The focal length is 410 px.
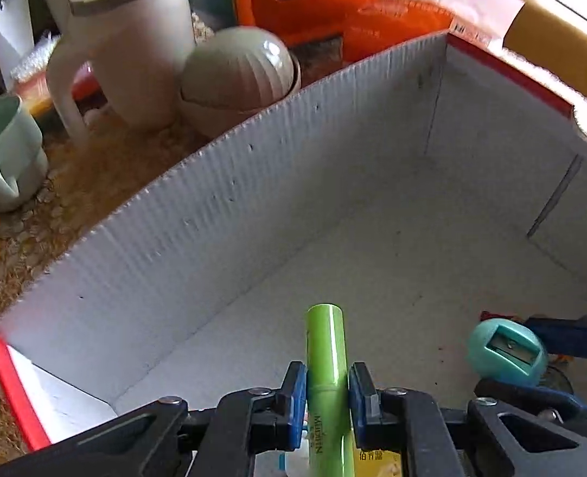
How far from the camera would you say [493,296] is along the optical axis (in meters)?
0.221

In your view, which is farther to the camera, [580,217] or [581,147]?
[580,217]

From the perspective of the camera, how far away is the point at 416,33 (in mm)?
281

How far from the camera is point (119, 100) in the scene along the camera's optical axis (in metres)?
0.299

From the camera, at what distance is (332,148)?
206 mm

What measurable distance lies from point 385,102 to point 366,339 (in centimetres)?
13.0

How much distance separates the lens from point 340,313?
0.167m

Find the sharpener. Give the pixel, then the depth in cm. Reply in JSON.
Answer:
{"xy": [508, 354], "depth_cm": 14.8}

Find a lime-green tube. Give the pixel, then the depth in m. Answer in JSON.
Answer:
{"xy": [327, 369], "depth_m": 0.142}

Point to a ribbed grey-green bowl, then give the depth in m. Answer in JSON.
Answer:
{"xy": [236, 76], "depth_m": 0.254}

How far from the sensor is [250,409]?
0.092m

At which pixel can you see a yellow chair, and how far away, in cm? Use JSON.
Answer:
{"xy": [575, 33], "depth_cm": 55.4}

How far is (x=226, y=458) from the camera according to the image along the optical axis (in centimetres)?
6.7

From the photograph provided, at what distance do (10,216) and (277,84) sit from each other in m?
0.253

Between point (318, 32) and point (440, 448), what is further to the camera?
point (318, 32)

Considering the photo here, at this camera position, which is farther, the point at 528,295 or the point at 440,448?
the point at 528,295

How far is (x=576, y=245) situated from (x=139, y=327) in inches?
9.95

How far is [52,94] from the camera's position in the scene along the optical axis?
0.840ft

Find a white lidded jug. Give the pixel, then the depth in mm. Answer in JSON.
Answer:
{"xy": [136, 49], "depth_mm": 258}

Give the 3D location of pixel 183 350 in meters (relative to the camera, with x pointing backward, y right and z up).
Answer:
(-0.216, -0.062, -0.061)

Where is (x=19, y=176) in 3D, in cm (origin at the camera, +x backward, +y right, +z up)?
(-26.6, -21.7, 5.3)

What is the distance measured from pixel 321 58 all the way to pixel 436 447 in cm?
35.3
